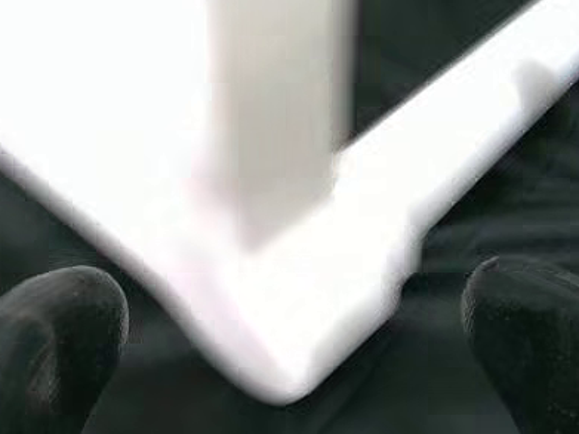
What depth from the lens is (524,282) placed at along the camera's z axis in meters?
0.089

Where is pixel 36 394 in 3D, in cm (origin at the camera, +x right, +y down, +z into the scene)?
(-2.9, 2.0, 6.6)

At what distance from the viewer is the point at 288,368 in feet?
0.492

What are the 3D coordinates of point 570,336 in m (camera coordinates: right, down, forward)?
(0.035, 0.015, 0.076)

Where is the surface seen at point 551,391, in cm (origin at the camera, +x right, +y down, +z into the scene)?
(3.4, 2.3, 7.9)

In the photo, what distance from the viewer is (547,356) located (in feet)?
0.264

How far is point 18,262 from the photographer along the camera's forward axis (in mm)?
193

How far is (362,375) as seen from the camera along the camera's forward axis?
0.516 ft

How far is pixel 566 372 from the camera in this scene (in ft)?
0.251

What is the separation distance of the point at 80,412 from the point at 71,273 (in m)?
0.020

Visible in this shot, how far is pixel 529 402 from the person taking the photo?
84mm

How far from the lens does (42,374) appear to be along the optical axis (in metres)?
0.067

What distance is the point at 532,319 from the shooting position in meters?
0.084
